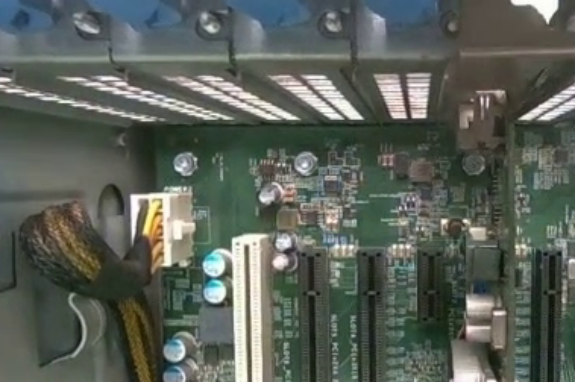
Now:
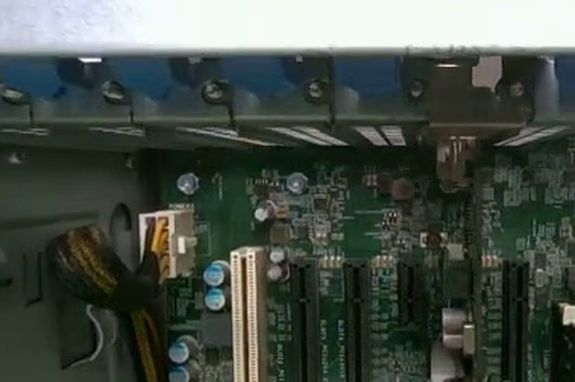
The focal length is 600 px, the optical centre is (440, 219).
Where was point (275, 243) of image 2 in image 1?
[281, 229]
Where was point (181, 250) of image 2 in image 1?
[177, 236]
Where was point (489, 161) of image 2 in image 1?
[517, 140]
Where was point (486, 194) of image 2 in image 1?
[514, 176]
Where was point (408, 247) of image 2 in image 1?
[428, 235]
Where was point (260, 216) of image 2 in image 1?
[265, 199]
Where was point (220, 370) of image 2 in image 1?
[220, 370]
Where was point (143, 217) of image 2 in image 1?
[135, 198]
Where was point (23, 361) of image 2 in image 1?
out of view
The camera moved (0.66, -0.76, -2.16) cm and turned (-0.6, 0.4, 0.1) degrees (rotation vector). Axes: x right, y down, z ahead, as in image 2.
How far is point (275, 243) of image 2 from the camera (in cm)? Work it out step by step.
Match in image 1: (281, 229)
Lens distortion: small
Without the rotation = (281, 229) rotated by (0.6, -0.4, -0.1) degrees = (277, 223)
Shift in y = 223 - 243 = -20 px
Pixels from centre = 223 - 219 = 4 px
Depth = (focal length * move down - pixels from centre * move ahead) / shift = (600 * (-0.76) - 4 * (-2.16)) / (-20) = (-456 - (-8.64)) / (-20) = -447.36 / (-20) = 22.4 cm
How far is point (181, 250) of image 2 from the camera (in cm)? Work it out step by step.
Match in image 1: (177, 236)
Lens distortion: small
Without the rotation = (177, 236) rotated by (0.6, -0.4, -0.1) degrees = (172, 230)
Shift in y = 230 - 250 = -20 px
Pixels from centre = 230 - 219 = 11 px
Depth = (focal length * move down - pixels from centre * move ahead) / shift = (600 * (-0.76) - 11 * (-2.16)) / (-20) = (-456 - (-23.76)) / (-20) = -432.24 / (-20) = 21.6 cm
